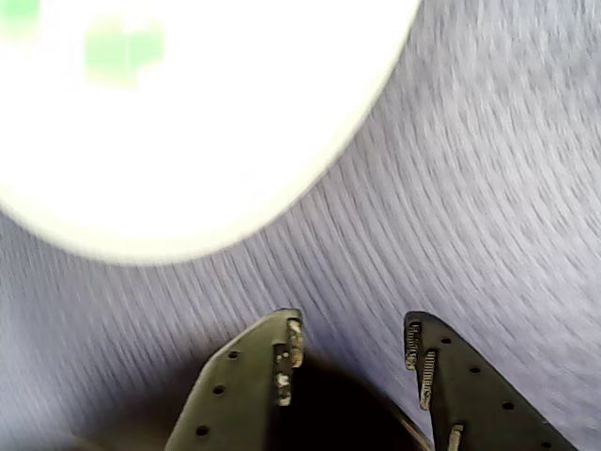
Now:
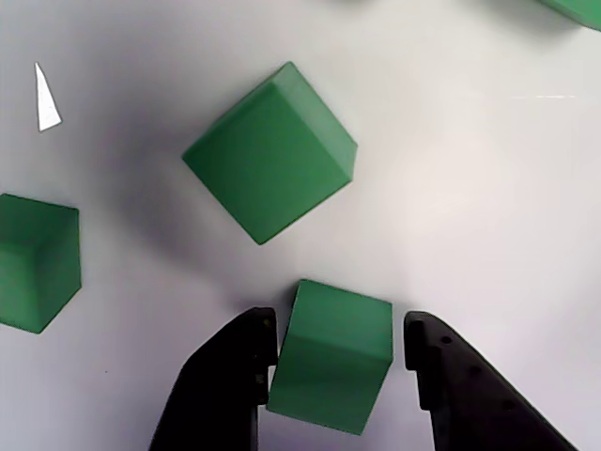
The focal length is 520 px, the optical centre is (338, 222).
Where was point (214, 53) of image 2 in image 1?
out of view
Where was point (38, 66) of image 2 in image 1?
out of view
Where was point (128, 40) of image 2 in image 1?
out of view
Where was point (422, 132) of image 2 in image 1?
out of view
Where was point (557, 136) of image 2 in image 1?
out of view
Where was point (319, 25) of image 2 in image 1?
out of view
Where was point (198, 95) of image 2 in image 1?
out of view
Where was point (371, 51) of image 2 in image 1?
out of view
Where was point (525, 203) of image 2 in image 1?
out of view
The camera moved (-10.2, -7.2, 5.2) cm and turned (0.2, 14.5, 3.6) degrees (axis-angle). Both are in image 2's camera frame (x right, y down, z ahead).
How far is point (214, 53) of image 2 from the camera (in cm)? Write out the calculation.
Match in image 1: out of view, so can't triangulate
Depth by eye ≈ 8.9 cm
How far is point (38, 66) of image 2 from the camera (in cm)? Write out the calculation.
Match in image 1: out of view, so can't triangulate
Depth by eye ≈ 9.1 cm
